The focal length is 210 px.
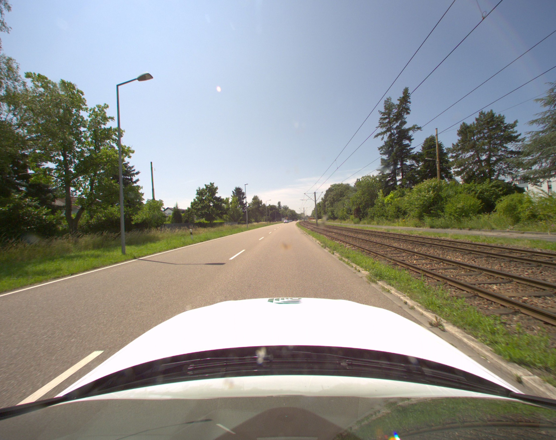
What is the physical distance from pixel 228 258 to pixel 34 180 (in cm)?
2160

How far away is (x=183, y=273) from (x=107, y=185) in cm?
1475

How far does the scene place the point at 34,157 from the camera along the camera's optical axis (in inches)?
456

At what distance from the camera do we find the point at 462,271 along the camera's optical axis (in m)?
5.94

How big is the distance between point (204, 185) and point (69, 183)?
2863 cm

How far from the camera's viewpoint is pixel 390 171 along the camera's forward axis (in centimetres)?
4638

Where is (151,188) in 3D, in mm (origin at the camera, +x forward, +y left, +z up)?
(29148, 18269, 4245)

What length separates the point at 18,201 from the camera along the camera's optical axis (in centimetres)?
1429

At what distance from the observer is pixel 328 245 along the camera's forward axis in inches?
449

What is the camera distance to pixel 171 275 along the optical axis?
6112mm

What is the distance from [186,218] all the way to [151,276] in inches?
1896

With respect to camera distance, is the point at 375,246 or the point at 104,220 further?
the point at 104,220

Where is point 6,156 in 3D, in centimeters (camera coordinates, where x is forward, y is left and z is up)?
(909, 1203, 268)

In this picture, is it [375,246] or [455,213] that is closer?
[375,246]

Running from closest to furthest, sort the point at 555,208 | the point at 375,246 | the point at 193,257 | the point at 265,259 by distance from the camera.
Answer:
the point at 265,259 < the point at 193,257 < the point at 375,246 < the point at 555,208

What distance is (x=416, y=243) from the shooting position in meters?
11.6

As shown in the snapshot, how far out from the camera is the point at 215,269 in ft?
22.2

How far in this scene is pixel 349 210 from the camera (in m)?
60.4

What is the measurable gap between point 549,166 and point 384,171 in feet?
78.0

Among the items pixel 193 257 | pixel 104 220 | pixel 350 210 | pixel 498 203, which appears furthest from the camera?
pixel 350 210

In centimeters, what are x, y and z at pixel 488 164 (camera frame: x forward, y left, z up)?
(3029, -3009, 774)

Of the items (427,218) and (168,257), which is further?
(427,218)

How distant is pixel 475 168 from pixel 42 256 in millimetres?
51479
